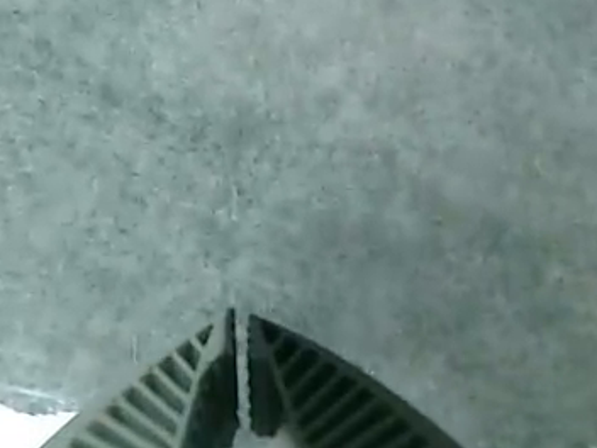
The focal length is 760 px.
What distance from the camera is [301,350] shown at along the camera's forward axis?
11.8 cm

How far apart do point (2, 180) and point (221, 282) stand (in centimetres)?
5.1

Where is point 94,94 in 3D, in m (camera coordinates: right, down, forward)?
(-0.044, -0.028, 0.166)

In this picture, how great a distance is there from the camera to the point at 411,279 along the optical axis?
0.170m

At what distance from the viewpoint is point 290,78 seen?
0.169 metres

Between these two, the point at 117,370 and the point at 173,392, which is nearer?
the point at 173,392

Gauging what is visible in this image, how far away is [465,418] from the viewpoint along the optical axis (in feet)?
0.560

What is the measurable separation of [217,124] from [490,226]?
65 mm

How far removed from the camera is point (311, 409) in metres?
0.106

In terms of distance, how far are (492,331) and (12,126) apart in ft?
0.375

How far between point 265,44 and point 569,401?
4.11 inches

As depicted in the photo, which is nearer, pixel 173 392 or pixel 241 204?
pixel 173 392

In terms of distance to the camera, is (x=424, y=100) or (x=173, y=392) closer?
(x=173, y=392)

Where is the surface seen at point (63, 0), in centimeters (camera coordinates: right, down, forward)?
(-5.1, -4.8, 16.6)

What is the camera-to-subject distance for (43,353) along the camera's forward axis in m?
0.163

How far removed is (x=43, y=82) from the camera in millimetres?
165

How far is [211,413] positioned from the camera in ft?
0.361

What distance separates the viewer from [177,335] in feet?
0.544

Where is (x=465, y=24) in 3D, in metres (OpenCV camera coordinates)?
(0.038, -0.045, 0.173)

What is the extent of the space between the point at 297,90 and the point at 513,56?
0.164 ft
